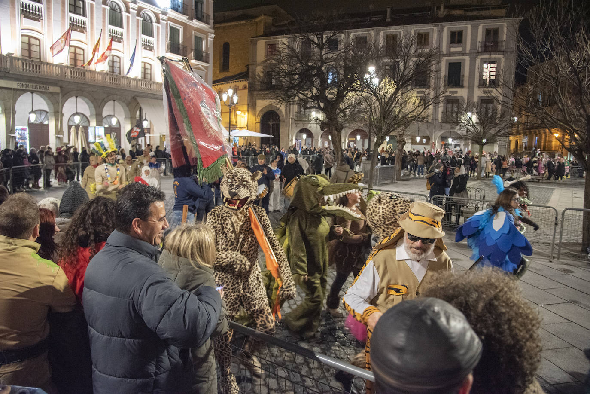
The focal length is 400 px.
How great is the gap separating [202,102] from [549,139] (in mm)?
51972

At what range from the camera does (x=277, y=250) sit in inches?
145

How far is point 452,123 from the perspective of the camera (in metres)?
31.2

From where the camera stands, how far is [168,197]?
45.2ft

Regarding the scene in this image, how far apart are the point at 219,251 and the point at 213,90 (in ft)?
11.6

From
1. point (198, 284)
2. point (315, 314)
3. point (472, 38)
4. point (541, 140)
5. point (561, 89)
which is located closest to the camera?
point (198, 284)

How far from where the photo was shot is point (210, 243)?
2406mm

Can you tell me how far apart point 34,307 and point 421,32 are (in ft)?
144

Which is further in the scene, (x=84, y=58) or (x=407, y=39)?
(x=84, y=58)

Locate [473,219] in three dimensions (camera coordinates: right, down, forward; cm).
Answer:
(195, 24, 439)

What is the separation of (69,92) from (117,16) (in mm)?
7190

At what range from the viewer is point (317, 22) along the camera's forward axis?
661 inches

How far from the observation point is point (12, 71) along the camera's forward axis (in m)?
22.2

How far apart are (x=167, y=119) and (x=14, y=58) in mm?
22901

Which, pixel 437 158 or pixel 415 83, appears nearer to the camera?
pixel 415 83

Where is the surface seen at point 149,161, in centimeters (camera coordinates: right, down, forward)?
(-370, -89, 1018)

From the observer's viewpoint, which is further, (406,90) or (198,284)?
(406,90)

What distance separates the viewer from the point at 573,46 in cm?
761

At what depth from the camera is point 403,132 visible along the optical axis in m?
24.0

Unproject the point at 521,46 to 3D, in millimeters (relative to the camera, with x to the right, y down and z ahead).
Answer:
(4746, -3158, 8414)

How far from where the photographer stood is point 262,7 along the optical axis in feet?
162

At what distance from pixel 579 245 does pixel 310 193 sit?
24.7 feet

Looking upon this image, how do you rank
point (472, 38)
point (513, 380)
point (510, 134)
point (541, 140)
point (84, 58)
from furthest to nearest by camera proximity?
point (541, 140)
point (472, 38)
point (84, 58)
point (510, 134)
point (513, 380)
